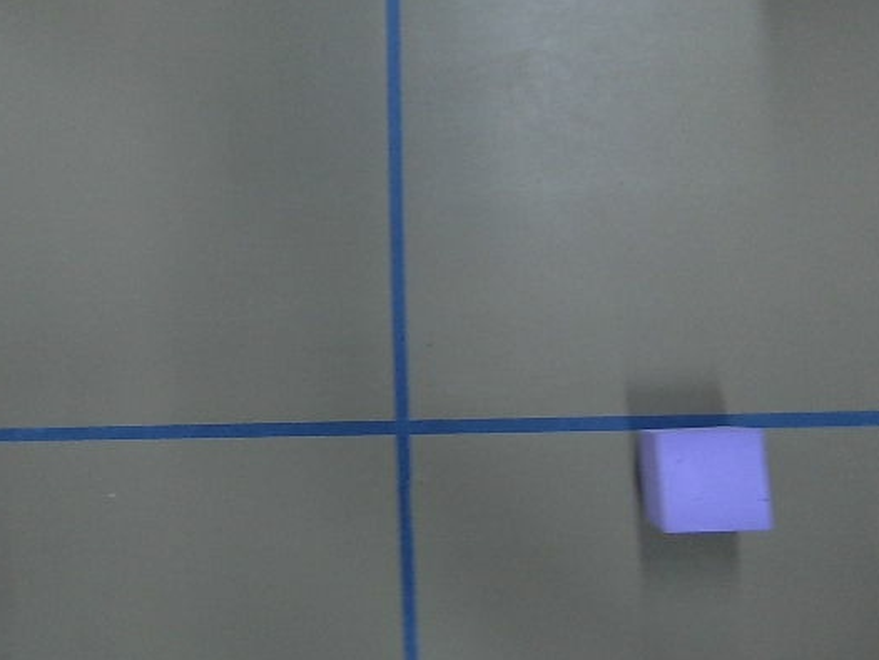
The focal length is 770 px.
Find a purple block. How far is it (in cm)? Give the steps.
Pixel: (704, 477)
Edge pixels: (643, 482), (768, 478)
Apparent size = √((768 − 643)² + (482 − 478)²) = 125 px
Real size ≈ 7.5 cm
Distance from the camera = focal length × real size / apparent size = 770 × 7.5 / 125 = 46.2 cm
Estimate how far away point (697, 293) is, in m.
0.520
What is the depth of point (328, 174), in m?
0.550
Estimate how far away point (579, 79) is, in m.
0.535
